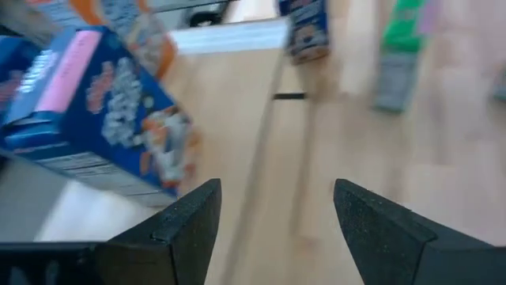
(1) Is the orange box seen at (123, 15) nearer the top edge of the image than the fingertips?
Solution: Yes.
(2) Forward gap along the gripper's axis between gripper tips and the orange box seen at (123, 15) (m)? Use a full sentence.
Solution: The forward offset of the orange box seen at (123, 15) from the gripper's fingertips along the approach axis is 0.176m.
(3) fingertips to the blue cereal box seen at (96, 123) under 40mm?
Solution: no
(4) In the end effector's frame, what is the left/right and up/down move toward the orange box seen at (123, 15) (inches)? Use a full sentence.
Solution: The sideways and vertical offset from the gripper's axis to the orange box seen at (123, 15) is 5.4in left and 3.5in up.
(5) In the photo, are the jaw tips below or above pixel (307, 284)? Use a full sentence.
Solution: In the photo, the jaw tips are above pixel (307, 284).
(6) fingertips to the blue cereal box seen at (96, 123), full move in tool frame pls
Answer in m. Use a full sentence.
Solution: The TCP reaches the blue cereal box seen at (96, 123) after a tool-frame translation of 0.093m left, 0.021m up and 0.031m forward.
